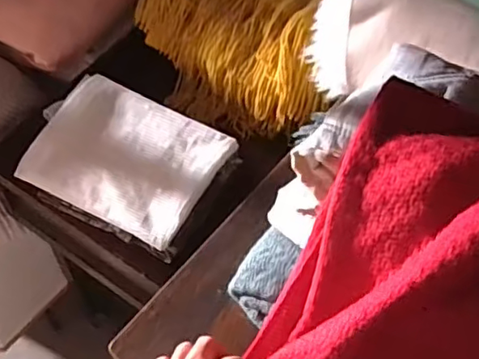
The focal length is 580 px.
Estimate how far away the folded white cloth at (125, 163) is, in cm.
86.2
